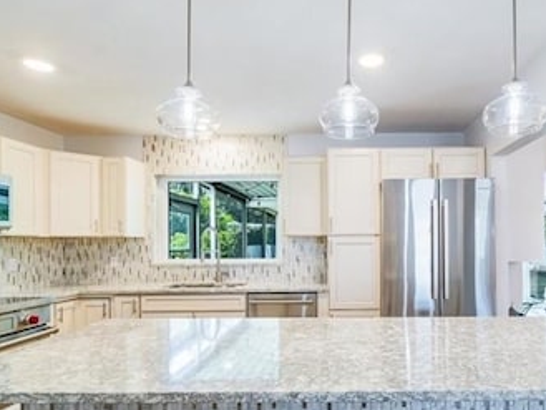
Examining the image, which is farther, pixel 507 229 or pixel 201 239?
pixel 201 239

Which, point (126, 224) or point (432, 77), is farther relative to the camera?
point (126, 224)

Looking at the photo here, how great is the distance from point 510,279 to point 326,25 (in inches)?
96.6

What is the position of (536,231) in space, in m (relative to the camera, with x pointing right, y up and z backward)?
(2.09, -0.21, -3.39)

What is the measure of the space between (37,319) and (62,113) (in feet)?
5.59

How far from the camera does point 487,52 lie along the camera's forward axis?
8.51ft

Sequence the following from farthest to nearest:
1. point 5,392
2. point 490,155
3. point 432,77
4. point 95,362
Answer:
point 490,155 → point 432,77 → point 95,362 → point 5,392

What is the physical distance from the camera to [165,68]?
10.3 ft

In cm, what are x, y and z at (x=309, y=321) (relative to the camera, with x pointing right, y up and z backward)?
(18, -53, -210)

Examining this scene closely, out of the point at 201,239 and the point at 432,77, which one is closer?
the point at 432,77

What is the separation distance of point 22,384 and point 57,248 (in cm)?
382

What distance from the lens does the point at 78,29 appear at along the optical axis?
265 cm

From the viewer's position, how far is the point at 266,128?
4510mm

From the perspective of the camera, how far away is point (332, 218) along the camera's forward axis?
400 cm

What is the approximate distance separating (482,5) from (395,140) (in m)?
2.44

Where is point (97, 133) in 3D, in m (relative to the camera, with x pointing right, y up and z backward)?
(-1.63, 0.66, -4.96)

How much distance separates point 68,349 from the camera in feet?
5.62

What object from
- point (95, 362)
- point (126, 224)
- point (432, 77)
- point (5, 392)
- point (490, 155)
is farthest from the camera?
point (126, 224)

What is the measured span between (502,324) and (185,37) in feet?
7.07

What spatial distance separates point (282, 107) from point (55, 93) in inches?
63.3

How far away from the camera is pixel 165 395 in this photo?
1.18 metres

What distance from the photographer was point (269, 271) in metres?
4.68

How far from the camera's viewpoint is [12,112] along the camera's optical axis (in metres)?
4.30
